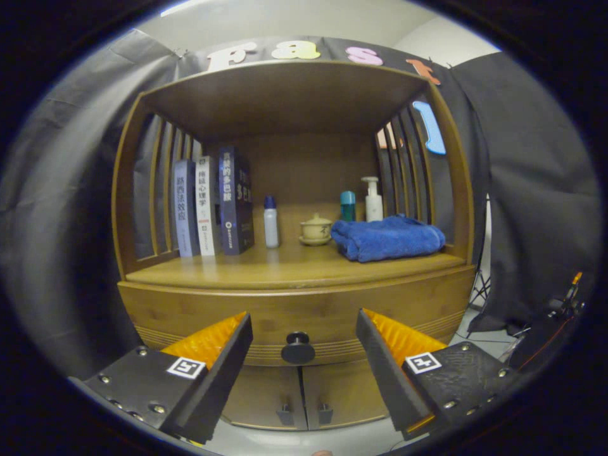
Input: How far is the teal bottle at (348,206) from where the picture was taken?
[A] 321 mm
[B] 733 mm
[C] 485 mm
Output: [C] 485 mm
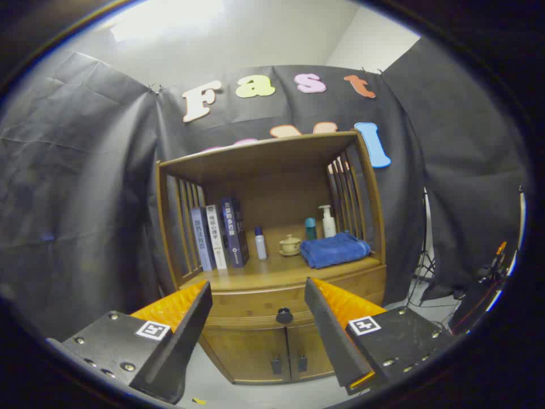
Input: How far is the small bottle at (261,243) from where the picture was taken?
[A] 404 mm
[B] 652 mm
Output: [B] 652 mm
